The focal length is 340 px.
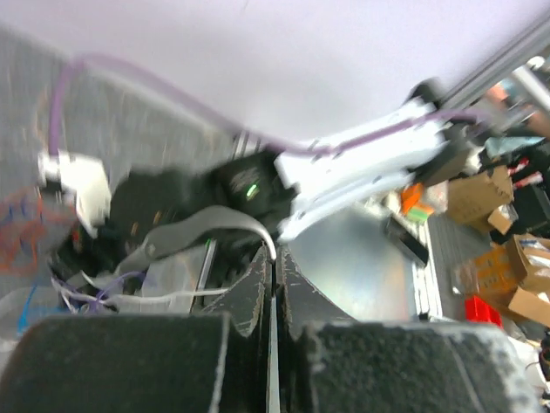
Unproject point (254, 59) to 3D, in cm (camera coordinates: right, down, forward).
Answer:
(-3.7, -26.7, 62.3)

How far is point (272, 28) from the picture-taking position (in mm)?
576

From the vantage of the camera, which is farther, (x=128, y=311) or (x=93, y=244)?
(x=128, y=311)

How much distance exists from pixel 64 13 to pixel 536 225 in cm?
312.8

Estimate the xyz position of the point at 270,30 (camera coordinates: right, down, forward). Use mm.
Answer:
(-7, -298, 579)

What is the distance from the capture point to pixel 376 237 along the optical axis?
82.5 centimetres

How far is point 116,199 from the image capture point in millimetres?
291

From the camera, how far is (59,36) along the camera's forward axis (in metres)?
0.620

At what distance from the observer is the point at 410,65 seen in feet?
1.959

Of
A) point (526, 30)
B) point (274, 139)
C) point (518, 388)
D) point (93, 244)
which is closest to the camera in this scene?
point (518, 388)

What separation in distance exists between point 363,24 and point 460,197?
2.340m

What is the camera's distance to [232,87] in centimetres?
67.2

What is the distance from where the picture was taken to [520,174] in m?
3.425

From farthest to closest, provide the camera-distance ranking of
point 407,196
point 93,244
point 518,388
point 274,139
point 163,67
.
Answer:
point 407,196, point 274,139, point 163,67, point 93,244, point 518,388

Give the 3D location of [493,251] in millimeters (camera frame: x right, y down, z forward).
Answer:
(1472, 299, 2260)

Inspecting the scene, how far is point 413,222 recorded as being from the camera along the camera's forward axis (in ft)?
3.055

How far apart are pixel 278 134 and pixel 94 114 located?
35.7cm

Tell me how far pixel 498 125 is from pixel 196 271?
0.739 m

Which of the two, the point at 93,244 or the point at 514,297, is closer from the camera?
the point at 93,244

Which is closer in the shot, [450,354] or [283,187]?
[450,354]

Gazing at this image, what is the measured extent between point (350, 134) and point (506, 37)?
392 millimetres

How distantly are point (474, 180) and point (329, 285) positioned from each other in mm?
2236

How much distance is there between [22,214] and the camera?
18.10 inches
